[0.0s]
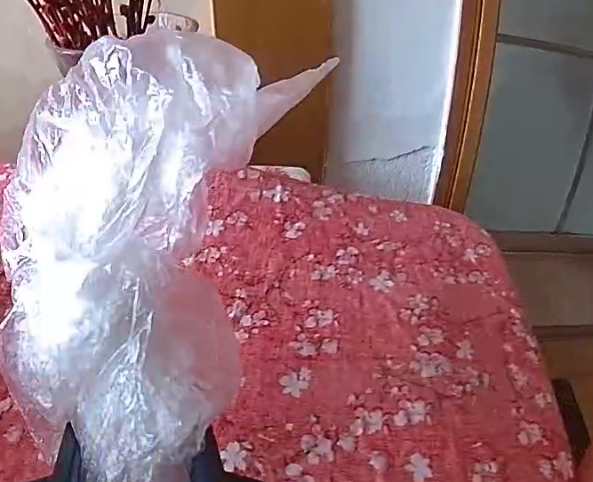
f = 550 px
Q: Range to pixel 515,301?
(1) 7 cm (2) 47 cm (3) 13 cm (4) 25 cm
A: 4
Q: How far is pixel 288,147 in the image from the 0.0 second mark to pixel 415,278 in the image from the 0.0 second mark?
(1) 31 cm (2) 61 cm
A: 2
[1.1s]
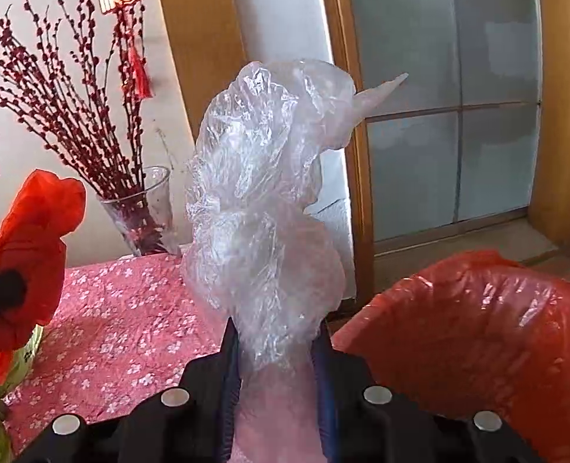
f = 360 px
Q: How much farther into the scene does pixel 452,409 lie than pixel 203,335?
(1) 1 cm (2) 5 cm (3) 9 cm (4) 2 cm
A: 2
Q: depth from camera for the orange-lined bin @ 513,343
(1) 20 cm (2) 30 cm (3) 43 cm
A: 2
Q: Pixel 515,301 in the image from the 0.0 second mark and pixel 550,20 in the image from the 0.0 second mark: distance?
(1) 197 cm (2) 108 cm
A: 2
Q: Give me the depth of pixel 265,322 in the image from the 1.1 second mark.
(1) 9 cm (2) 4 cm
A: 1
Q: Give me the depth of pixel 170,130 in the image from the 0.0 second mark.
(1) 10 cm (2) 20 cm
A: 1
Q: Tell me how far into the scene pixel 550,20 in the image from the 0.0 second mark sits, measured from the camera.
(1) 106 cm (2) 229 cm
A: 1
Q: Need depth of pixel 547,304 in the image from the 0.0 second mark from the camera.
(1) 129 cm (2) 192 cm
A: 1
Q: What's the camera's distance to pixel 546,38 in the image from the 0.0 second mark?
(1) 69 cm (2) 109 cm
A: 2
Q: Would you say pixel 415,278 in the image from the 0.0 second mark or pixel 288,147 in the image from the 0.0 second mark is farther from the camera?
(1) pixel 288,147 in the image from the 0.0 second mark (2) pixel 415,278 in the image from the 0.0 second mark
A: 1
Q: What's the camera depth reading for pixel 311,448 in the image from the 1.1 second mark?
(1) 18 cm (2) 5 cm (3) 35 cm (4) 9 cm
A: 4
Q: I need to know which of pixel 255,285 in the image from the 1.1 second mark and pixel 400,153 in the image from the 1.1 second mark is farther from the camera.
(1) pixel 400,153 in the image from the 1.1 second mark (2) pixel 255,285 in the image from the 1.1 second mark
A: 1
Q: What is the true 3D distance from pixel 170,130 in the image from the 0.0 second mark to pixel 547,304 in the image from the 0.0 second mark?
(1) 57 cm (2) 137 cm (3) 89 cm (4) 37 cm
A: 2
